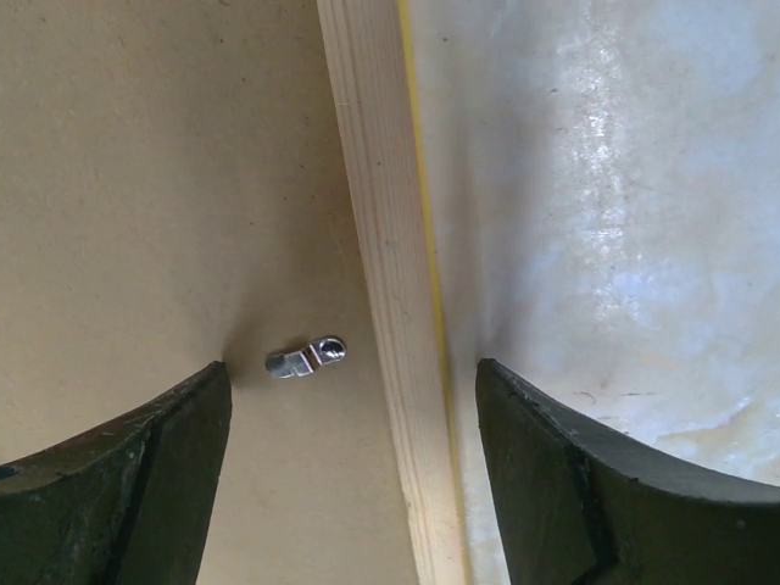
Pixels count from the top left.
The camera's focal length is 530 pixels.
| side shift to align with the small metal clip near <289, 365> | Left by 0.7 inches |
